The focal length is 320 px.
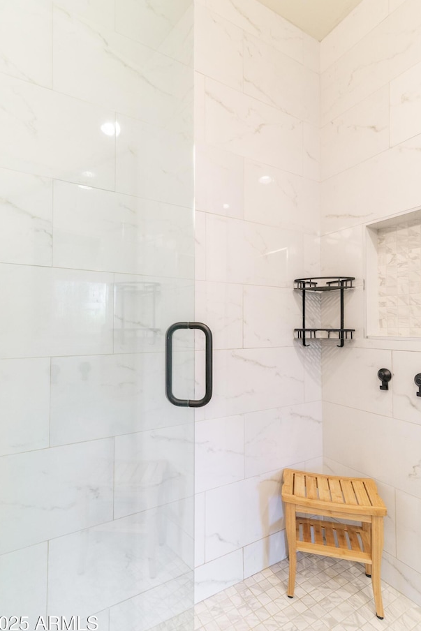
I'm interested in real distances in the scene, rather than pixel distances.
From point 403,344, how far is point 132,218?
113cm

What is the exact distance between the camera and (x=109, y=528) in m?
0.86

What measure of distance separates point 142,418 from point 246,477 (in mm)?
697

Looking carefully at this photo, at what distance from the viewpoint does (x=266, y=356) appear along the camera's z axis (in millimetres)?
1471

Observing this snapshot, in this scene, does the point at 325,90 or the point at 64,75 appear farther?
the point at 325,90

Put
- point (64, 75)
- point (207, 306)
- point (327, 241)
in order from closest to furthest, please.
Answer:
1. point (64, 75)
2. point (207, 306)
3. point (327, 241)

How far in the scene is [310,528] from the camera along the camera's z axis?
54.5 inches

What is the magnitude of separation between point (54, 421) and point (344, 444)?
1317 millimetres

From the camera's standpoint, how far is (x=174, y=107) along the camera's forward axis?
1.05 meters

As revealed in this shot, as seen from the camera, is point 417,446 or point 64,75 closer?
point 64,75

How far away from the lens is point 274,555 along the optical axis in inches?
57.3

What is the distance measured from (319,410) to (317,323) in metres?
0.44

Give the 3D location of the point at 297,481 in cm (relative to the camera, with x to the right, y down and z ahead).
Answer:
(38, 72, 139)

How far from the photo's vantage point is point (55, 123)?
2.52 feet

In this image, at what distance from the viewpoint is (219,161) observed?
1.36 m

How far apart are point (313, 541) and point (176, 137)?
1.60 m

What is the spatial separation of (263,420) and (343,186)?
1.17 m

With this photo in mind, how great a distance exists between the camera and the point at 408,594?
124cm

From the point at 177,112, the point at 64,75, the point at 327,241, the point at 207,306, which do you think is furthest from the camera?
the point at 327,241

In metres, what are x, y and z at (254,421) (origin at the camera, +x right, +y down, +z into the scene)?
(0.19, 0.47, 1.42)

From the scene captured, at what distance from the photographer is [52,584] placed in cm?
77

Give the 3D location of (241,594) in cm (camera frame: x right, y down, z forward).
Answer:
(13, 112, 128)
